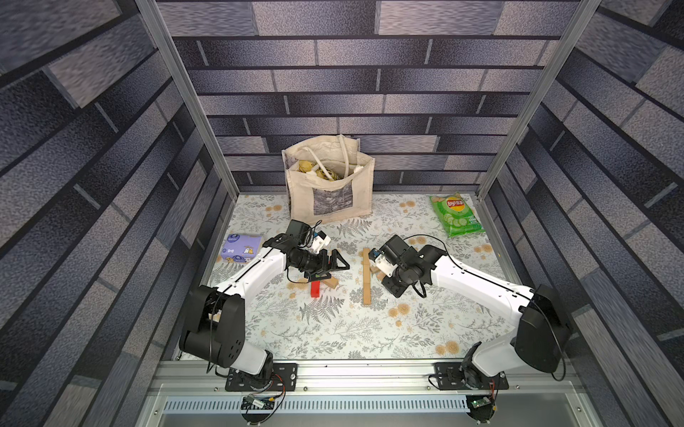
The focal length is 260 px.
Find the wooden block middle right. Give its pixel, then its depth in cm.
(367, 287), 93.6 cm
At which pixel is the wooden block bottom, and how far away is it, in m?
(366, 273), 0.965 m
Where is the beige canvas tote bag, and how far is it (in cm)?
(327, 176), 95.8 cm
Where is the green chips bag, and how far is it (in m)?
(453, 212), 1.078 m
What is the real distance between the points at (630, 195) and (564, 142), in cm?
26.0
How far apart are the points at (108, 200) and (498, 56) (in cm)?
116.8
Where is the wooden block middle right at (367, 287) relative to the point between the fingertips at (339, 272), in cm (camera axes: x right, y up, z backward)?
9.8, -7.7, -10.3
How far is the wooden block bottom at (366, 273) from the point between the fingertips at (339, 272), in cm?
16.7
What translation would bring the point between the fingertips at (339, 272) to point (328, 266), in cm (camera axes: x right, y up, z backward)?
-2.9, 3.5, 8.8
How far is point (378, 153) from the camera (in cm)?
111.0
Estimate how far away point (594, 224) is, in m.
0.698
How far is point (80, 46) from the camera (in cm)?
53.6
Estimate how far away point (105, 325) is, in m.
0.597
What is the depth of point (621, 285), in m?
0.633
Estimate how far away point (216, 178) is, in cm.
112.5
